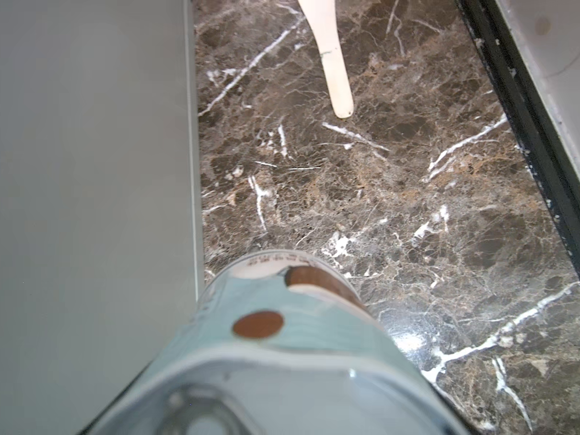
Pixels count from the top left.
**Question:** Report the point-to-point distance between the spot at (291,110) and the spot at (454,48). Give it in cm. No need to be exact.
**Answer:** Approx. 19 cm.

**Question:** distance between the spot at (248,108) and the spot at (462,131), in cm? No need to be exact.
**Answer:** Approx. 26 cm.

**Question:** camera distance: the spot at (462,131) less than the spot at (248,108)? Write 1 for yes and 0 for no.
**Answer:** 1

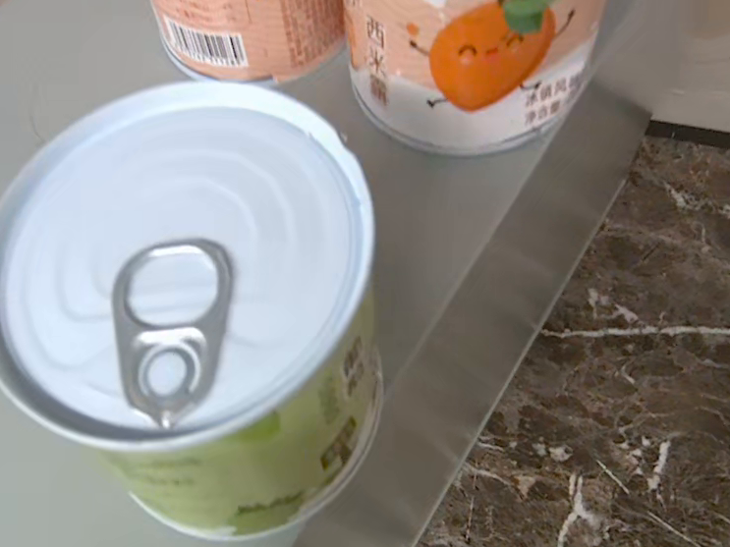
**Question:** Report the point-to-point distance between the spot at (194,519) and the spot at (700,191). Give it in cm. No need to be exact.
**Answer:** Approx. 61 cm.

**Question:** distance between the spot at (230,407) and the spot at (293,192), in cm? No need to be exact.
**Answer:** Approx. 4 cm.

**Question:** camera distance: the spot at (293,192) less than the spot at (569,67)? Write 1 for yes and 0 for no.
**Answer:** 1

